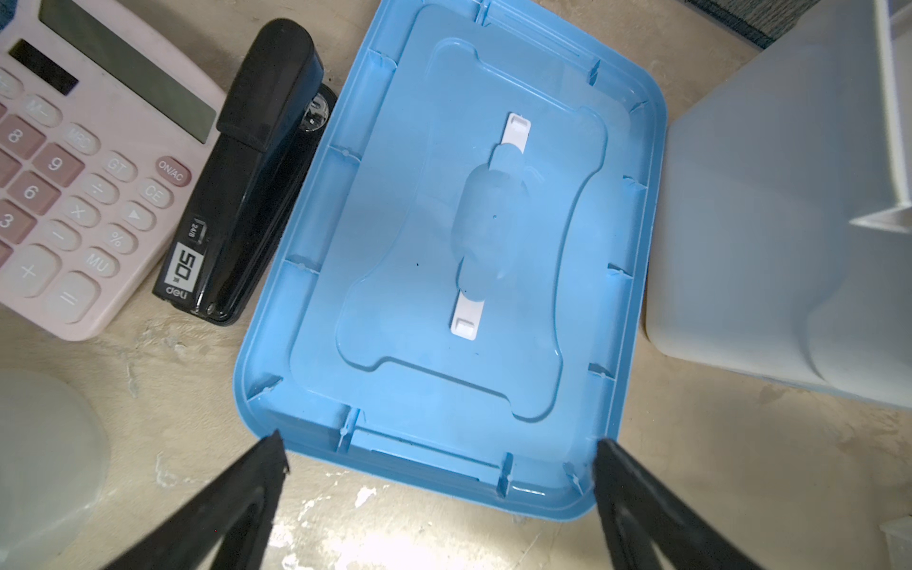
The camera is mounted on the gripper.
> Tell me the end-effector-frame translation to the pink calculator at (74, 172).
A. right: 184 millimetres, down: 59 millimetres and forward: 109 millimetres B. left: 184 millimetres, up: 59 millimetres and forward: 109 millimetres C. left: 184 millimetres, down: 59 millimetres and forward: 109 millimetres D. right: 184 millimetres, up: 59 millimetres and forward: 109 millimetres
B
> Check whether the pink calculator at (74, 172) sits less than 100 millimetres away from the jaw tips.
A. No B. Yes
A
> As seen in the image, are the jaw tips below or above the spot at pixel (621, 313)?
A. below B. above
A
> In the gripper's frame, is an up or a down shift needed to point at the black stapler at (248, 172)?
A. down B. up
B
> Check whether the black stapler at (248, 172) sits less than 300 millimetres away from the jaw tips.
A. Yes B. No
A
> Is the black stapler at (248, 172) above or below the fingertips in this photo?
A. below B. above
B
